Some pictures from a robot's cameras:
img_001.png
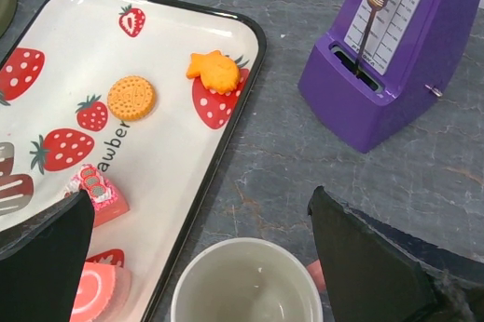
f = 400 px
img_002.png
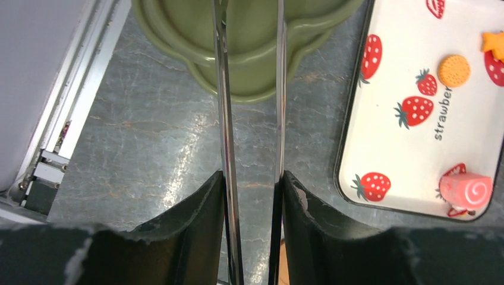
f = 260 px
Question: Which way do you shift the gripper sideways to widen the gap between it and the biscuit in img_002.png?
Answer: Left

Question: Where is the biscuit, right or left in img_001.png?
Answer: Left

